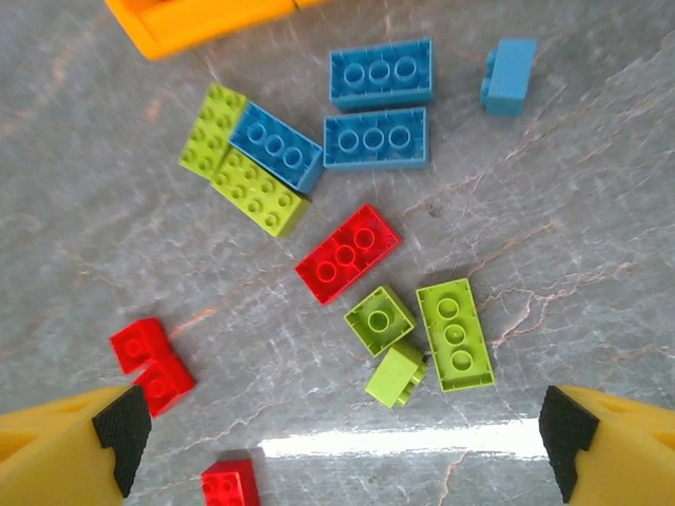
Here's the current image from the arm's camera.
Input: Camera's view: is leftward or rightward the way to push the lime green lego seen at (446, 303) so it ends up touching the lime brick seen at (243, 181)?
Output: leftward
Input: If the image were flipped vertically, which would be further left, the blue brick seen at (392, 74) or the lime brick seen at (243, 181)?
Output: the lime brick
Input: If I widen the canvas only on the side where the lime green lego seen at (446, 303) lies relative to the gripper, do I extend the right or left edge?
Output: right
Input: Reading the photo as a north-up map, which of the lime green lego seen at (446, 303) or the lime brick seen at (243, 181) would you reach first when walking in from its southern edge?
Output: the lime green lego
